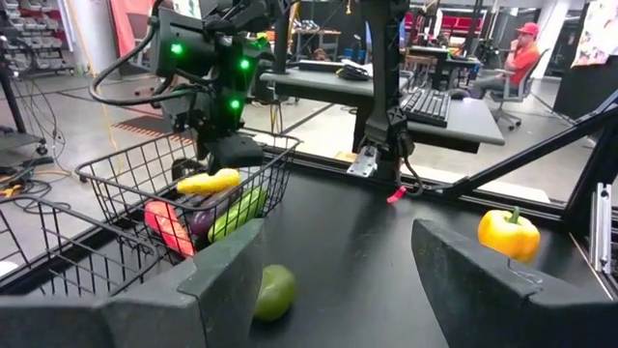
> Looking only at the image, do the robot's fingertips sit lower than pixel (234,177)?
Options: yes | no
yes
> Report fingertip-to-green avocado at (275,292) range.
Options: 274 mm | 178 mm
274 mm
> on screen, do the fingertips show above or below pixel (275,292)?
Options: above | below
above
